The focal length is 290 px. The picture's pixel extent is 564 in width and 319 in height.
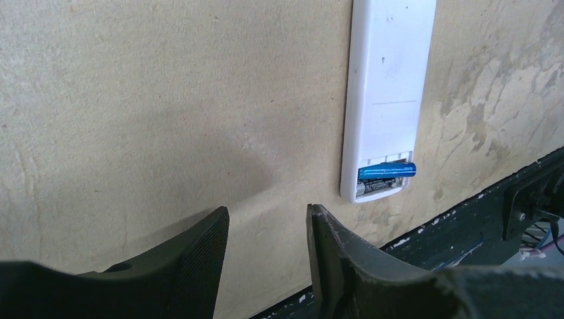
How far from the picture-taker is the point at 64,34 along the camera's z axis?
0.107 metres

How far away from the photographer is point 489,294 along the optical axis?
1.29 inches

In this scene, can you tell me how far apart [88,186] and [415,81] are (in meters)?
0.186

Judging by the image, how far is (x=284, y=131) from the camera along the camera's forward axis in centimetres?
16.5

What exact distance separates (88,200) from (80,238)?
1.9 centimetres

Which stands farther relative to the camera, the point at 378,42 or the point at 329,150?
the point at 329,150

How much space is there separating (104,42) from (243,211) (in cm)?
10.5

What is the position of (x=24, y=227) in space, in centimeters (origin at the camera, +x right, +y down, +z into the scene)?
(-11.1, 2.8, 11.9)

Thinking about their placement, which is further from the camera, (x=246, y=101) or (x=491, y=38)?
(x=491, y=38)

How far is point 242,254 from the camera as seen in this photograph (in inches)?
6.95

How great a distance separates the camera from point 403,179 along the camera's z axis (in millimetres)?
205

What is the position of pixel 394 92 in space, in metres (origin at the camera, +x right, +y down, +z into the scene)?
(0.064, -0.042, 0.171)

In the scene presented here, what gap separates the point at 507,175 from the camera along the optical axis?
0.313 metres

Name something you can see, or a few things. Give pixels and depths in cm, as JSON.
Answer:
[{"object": "blue battery", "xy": [386, 170], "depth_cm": 18.8}, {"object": "remote control", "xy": [389, 80], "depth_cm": 16.6}]

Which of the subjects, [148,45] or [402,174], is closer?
[148,45]

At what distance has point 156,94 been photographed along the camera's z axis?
0.128m

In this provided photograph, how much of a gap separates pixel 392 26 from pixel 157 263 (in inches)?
6.23

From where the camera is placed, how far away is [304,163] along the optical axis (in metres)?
0.178
